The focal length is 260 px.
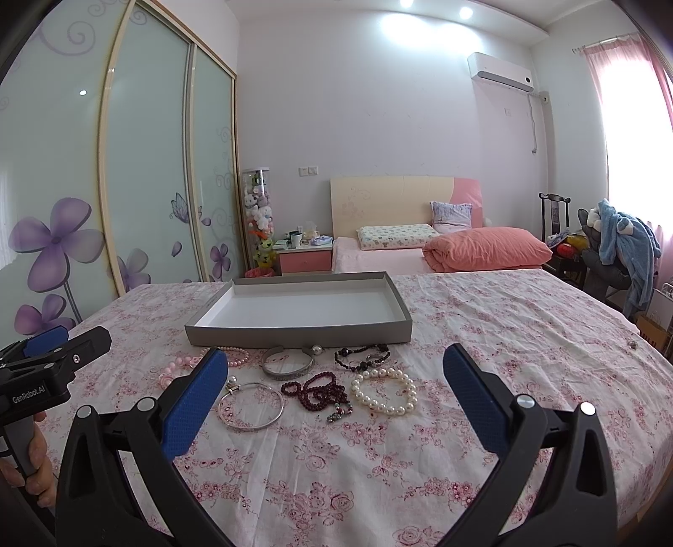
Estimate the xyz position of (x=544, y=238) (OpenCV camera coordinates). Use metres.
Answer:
(2.067, -0.345, 1.944)

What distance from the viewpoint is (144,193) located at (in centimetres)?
103.9

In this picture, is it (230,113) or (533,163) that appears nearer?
(230,113)

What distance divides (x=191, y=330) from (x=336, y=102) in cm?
243.8

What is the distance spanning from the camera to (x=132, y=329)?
0.381 meters

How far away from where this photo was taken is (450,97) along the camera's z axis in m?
2.004

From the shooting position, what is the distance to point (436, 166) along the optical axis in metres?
2.235

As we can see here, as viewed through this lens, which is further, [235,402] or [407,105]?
[407,105]

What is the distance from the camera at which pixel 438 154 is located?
86.53 inches

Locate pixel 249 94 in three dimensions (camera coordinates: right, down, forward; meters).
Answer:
(-0.856, -1.773, 2.028)

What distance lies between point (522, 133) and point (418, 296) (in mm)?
3006

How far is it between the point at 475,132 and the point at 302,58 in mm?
1913

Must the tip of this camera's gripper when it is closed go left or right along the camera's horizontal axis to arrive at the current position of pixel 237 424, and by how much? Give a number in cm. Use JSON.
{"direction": "left", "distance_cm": 9.8}

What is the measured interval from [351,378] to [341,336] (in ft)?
0.208

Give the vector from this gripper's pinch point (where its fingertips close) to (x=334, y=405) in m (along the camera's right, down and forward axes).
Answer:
(-0.002, 0.097, 0.110)

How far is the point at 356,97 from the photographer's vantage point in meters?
2.053

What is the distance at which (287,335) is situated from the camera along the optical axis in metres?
0.329

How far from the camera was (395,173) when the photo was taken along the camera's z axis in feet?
7.450

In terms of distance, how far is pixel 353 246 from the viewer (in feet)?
6.748

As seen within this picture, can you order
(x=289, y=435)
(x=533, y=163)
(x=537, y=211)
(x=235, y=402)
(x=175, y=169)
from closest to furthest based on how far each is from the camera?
(x=289, y=435)
(x=235, y=402)
(x=175, y=169)
(x=533, y=163)
(x=537, y=211)

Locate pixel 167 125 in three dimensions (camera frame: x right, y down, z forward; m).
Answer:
(-1.023, -0.895, 1.137)

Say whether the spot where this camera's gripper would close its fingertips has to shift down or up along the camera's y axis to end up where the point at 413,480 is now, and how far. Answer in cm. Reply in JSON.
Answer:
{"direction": "down", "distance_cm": 12.4}

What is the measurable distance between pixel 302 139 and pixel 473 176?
1.731 metres

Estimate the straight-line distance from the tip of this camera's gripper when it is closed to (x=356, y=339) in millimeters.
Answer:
209

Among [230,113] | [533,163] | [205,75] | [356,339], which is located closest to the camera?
[356,339]

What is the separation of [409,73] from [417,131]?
0.659 m
